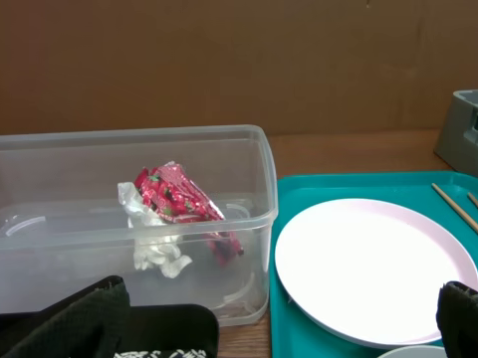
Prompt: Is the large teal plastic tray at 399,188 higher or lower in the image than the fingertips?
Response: Higher.

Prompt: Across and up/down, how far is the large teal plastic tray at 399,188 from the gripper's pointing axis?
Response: 159 mm right; 135 mm down.

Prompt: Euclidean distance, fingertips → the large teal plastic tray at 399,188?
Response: 387 mm.

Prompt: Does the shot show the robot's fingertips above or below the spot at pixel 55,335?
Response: Above.

